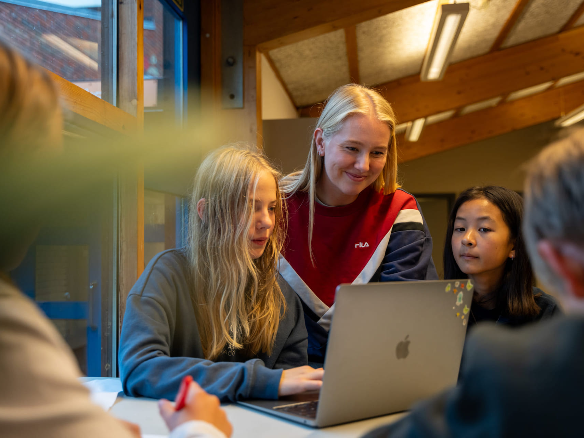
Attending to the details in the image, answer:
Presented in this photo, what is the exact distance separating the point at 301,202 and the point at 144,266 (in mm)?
942

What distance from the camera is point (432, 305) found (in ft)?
3.07

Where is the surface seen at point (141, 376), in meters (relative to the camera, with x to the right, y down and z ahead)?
(-0.30, 0.31, 1.03)

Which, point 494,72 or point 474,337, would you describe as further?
point 494,72

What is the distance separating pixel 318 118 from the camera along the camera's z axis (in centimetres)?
183

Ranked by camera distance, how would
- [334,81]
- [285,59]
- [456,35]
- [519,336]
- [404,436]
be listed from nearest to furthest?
[519,336] → [404,436] → [456,35] → [285,59] → [334,81]

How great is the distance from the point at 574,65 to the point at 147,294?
16.1 ft

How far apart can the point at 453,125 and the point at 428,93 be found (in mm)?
1639

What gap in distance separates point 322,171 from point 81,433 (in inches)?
53.1

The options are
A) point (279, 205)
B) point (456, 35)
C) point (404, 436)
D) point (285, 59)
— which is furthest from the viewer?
point (285, 59)

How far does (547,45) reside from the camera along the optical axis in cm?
478

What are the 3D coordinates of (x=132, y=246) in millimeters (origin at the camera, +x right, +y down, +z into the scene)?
(-678, 116, 2188)

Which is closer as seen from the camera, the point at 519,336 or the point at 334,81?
the point at 519,336

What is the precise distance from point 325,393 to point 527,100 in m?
6.27

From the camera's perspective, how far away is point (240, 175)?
134 cm

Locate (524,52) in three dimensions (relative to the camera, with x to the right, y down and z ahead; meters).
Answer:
(2.16, -1.55, 4.81)

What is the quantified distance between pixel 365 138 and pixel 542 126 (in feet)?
22.2

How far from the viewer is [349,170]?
1601 mm

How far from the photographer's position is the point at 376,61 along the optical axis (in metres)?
4.19

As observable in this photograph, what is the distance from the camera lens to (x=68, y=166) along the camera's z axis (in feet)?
0.71

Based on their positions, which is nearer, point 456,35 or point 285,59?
point 456,35

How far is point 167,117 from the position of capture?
2698 millimetres

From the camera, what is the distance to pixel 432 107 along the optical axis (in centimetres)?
466
